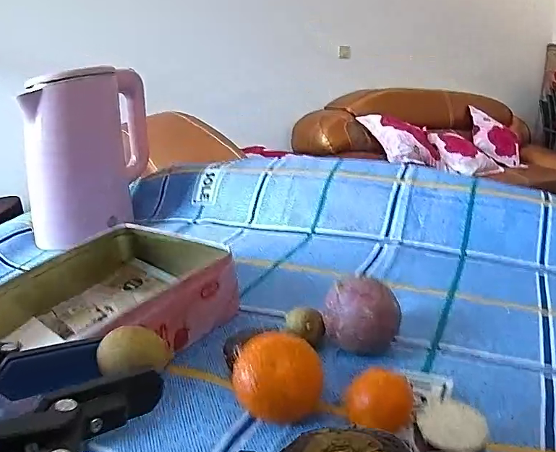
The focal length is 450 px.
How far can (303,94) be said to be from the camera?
8.909 feet

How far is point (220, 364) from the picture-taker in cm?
26.7

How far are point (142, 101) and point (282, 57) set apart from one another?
7.102 ft

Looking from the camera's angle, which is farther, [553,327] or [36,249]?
[36,249]

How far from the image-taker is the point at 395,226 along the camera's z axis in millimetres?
439

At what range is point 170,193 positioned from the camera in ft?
1.92

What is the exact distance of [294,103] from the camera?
2.70m

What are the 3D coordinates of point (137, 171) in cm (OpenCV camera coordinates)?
(-20.2, -8.7, 62.4)

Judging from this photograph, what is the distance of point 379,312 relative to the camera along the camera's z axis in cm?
24.8

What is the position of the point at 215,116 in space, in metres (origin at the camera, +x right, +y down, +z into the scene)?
(-0.365, -0.638, 2.496)

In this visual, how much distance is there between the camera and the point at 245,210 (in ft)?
1.70

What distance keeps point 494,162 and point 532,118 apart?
5.620 feet

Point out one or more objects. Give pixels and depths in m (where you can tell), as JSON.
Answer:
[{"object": "dark fruit", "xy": [235, 349]}, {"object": "tin", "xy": [188, 299], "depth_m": 0.284}]

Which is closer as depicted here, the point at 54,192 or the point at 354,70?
the point at 54,192

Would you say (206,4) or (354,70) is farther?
(354,70)

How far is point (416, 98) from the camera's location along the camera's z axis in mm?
2809

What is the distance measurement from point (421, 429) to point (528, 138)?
3814 millimetres

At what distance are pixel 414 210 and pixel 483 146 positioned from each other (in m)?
2.64
